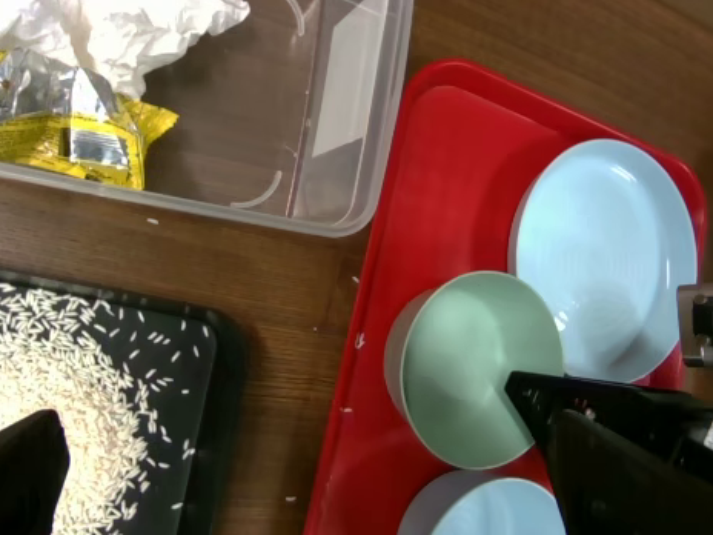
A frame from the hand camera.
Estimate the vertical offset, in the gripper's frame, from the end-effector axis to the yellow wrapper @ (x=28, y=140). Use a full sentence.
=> For the arm to point straight at the yellow wrapper @ (x=28, y=140), its up/down shift in the gripper's own frame is 1.9 cm up.
